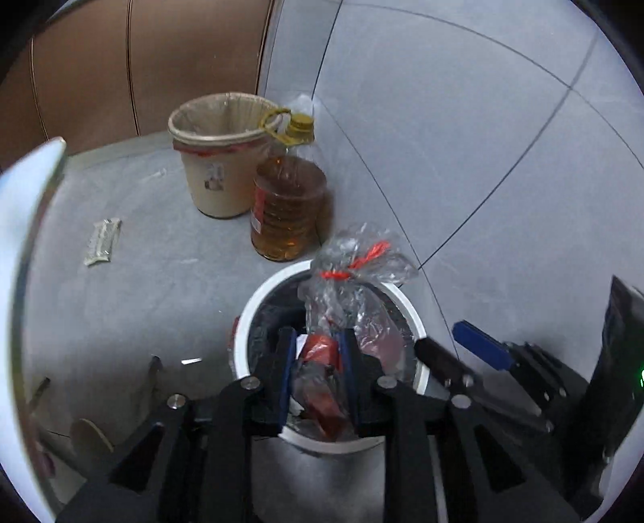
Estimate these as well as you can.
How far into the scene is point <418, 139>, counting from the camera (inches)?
11.1 in
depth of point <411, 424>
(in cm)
5.5 cm
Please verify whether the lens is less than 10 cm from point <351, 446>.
No
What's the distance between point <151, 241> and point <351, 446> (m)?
0.647 m
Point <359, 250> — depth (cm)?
14.7 cm
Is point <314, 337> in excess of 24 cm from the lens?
No
